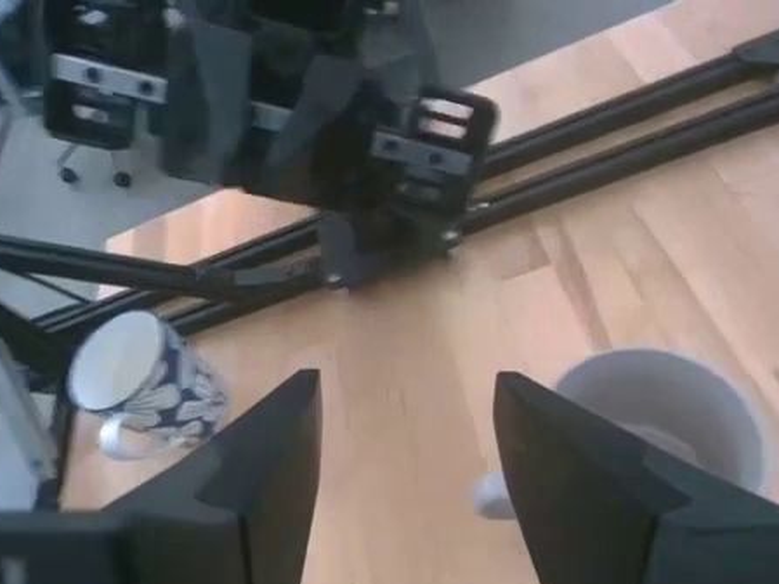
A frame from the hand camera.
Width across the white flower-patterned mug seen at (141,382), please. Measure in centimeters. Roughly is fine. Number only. 8
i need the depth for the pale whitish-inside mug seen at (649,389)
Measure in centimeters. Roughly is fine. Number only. 33
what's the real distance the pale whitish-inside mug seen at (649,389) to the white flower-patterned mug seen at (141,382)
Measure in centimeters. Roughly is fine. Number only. 33
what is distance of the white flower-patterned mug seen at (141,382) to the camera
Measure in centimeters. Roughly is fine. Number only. 40
